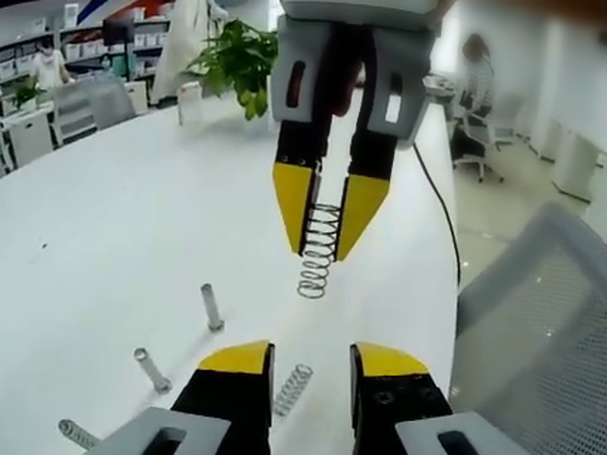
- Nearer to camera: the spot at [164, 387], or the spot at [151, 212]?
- the spot at [164, 387]
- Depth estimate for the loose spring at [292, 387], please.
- 9.1 in
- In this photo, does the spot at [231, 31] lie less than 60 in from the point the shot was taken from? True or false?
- true
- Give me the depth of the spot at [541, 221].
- 9.4 in
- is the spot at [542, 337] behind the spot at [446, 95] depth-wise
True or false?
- false
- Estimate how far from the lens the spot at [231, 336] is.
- 10.9 in
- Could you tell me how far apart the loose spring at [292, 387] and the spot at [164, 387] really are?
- 4.4 in
